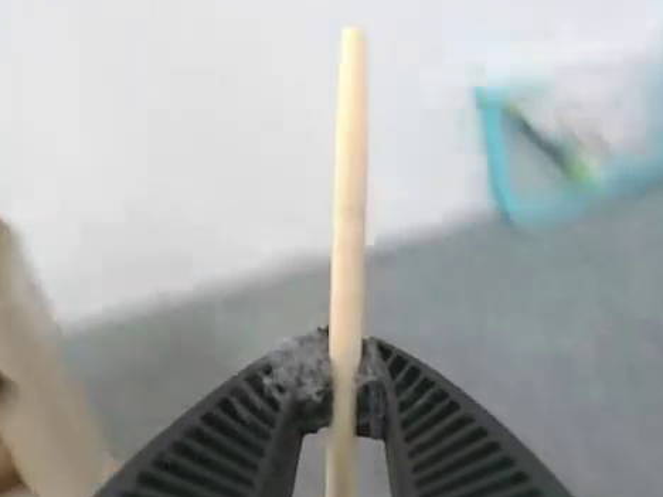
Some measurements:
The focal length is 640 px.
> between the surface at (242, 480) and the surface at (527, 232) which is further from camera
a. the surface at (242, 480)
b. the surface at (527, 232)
b
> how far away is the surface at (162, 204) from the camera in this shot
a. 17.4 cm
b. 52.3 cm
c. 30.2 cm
b
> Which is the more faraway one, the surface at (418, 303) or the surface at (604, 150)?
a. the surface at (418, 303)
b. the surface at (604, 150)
b
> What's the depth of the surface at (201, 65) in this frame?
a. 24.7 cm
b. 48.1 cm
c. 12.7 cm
b
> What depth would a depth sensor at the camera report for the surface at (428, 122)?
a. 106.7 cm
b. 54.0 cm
b
